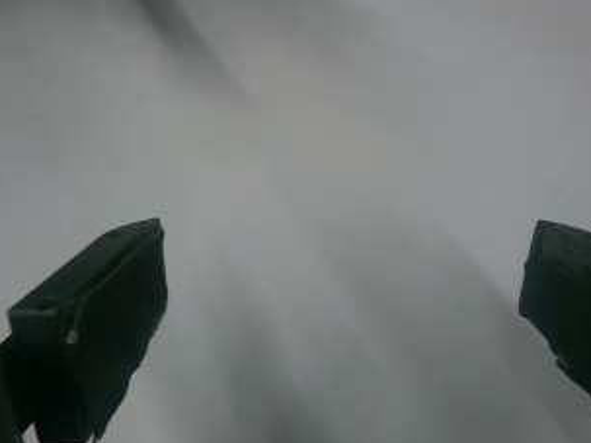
Find the real distance, not the image one, between point (x=480, y=110) and point (x=26, y=172).
A. 32 cm B. 22 cm C. 15 cm D. 11 cm
-> B. 22 cm
What is the depth value of point (x=225, y=149)?
A. 10 cm B. 20 cm C. 14 cm D. 7 cm
-> B. 20 cm
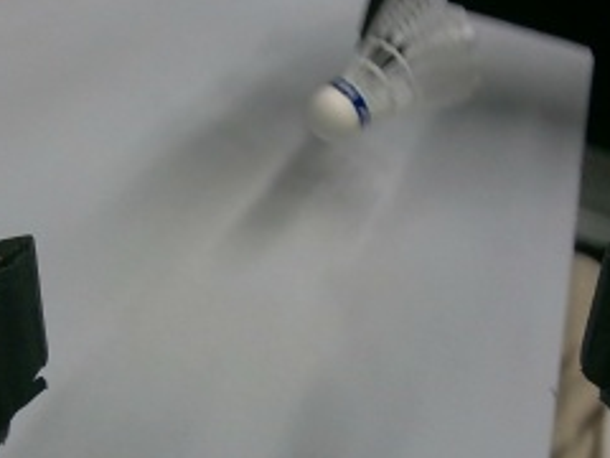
Find the real distance, not the image one, between point (x=291, y=179) and point (x=418, y=408).
A. 4 cm B. 16 cm C. 8 cm
-> B. 16 cm
What is the depth value of point (x=418, y=408)?
A. 24 cm B. 40 cm
-> A. 24 cm
